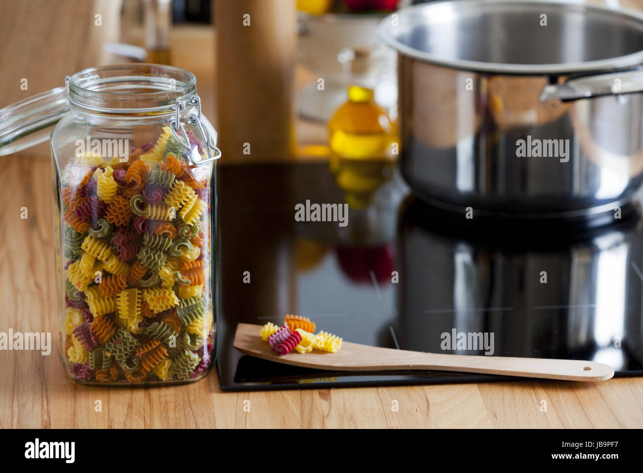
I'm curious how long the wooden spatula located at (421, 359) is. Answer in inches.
I'd say 11.9in.
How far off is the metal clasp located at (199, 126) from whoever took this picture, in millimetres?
Roughly 974mm from the viewpoint.
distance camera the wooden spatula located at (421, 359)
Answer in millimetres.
The depth is 1015mm.
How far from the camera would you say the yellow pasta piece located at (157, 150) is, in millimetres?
It's 954mm away.
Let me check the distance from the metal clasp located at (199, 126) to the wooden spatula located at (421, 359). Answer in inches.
Close to 10.0in.
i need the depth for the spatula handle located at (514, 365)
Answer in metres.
Approximately 1.009m.
